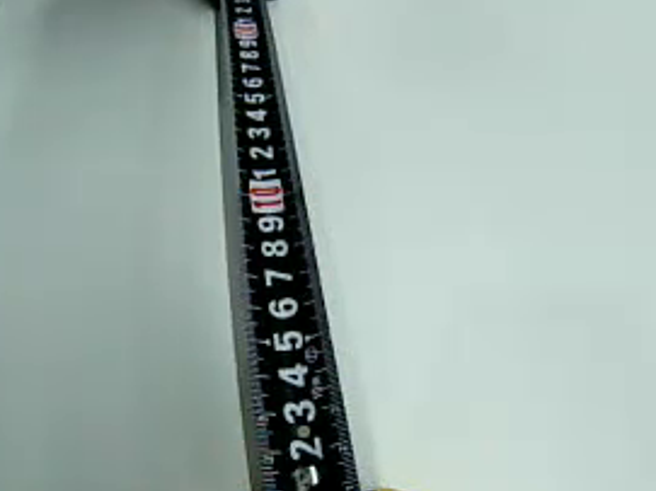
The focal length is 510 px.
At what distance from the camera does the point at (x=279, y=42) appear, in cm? 22.0 cm
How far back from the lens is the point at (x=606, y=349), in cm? 14.1 cm
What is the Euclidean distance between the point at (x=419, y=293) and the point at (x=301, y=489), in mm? 70 mm
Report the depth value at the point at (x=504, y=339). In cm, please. 14.5 cm
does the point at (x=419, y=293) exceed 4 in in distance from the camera yes
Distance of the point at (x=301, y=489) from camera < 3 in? no
